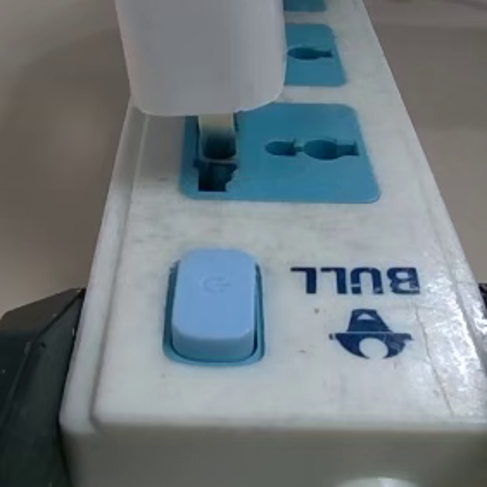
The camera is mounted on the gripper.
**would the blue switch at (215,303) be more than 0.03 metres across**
no

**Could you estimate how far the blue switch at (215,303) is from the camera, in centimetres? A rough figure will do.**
9 centimetres

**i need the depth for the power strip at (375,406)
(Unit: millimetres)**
81 millimetres

